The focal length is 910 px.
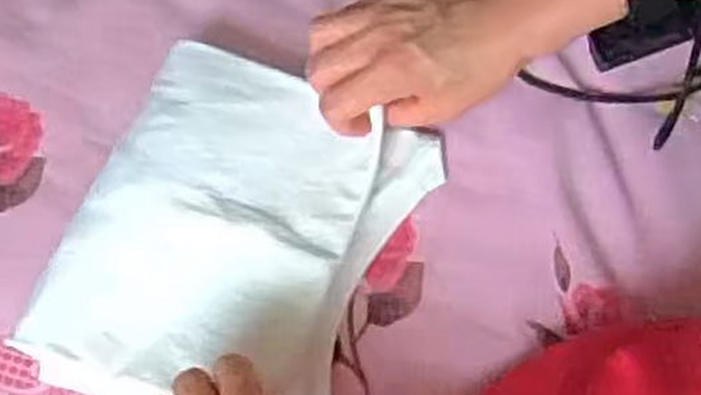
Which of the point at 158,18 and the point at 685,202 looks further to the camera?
the point at 158,18

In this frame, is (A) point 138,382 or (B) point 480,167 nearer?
(A) point 138,382

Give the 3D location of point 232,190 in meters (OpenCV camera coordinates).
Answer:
(-0.075, -0.004, 0.578)

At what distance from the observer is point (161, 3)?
0.68 m

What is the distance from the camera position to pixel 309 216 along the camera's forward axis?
57.4 cm

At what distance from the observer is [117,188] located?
567 millimetres

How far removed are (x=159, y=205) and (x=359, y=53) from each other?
0.511 ft

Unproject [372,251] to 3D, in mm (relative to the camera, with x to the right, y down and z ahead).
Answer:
(14, 35, 585)

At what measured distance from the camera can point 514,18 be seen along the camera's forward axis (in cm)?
51.9

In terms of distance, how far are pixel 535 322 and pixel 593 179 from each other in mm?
104

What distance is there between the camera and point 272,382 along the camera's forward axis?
553mm

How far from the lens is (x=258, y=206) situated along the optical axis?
0.57m

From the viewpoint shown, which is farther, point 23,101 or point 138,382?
point 23,101

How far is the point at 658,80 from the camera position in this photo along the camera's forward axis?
61.4 centimetres

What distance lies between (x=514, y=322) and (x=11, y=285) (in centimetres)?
32.6

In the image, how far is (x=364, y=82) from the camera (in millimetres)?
543

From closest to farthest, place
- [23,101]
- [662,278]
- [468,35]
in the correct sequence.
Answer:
[468,35] < [662,278] < [23,101]

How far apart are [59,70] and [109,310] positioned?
0.20 meters

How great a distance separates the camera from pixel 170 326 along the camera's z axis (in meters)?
0.56

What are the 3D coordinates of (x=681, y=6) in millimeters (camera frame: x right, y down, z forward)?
(185, -107, 510)

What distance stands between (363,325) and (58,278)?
0.622 ft

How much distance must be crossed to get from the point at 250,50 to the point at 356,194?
0.14 metres

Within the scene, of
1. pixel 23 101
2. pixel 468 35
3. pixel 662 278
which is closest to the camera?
pixel 468 35
